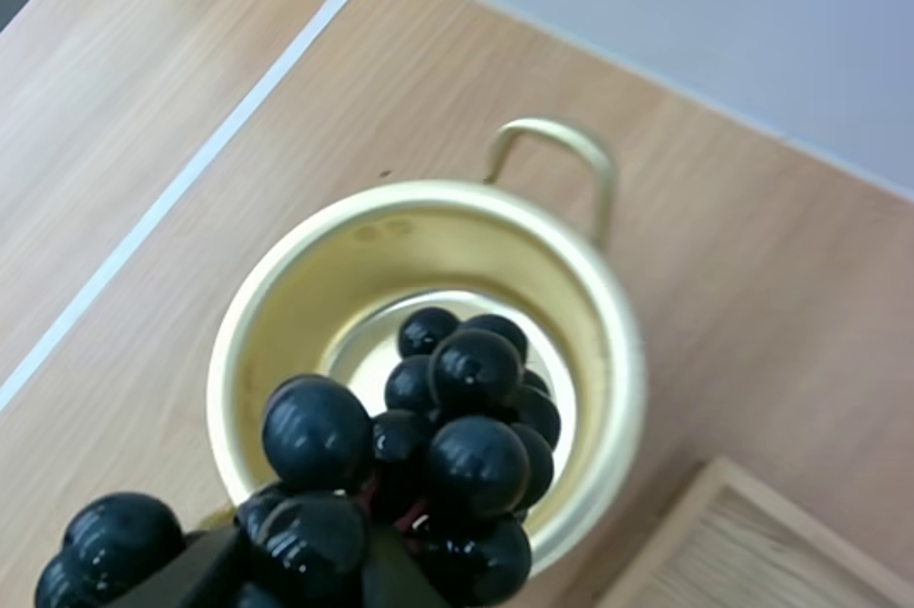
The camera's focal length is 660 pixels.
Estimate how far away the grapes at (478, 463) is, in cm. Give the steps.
Real size ≈ 1.8 cm
Edges: (466, 514), (490, 419)
Size in the image = √((490 - 466)² + (514 - 419)²) = 98 px
Depth = focal length × real size / size in the image = 660 × 1.8 / 98 = 12.1 cm
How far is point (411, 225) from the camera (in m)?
0.278
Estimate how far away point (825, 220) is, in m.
0.292
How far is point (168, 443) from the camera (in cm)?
34.4
